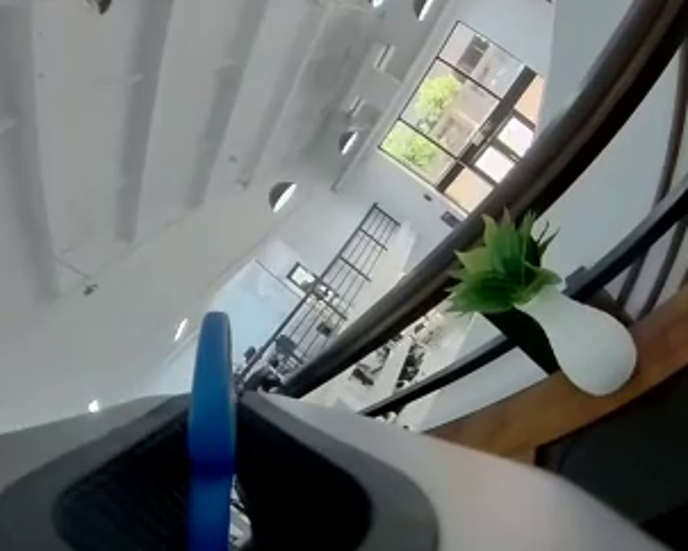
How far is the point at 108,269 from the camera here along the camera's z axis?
430.5 centimetres

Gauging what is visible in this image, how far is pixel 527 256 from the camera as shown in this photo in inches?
17.35

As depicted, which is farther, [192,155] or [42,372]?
[192,155]

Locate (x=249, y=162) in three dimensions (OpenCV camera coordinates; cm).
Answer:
(-170.6, -213.4, 614.6)

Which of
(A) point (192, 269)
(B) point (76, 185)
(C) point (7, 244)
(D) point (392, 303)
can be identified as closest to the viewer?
(D) point (392, 303)

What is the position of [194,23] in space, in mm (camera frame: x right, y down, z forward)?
(-1460, -2788, 2963)

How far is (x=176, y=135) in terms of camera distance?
4.077 meters

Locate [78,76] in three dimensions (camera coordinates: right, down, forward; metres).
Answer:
(-2.245, -1.790, 2.133)

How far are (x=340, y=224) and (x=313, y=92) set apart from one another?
284.2 cm

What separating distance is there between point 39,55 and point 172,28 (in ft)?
4.969

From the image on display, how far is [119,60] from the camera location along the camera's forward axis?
2.436 metres

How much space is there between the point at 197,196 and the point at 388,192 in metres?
4.307

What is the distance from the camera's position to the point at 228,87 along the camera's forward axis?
4.283 m

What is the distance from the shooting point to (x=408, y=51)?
6.130 meters

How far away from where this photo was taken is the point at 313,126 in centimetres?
722.3

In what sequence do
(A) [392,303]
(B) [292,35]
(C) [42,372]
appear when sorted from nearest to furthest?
(A) [392,303]
(C) [42,372]
(B) [292,35]

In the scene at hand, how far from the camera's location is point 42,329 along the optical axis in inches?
139.32

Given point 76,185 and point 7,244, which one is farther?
point 76,185

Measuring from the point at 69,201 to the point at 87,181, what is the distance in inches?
13.01

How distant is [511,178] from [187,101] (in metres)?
4.478

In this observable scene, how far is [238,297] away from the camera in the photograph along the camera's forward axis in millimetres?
6834

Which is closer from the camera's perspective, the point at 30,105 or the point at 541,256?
the point at 541,256

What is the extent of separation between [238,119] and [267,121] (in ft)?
3.311
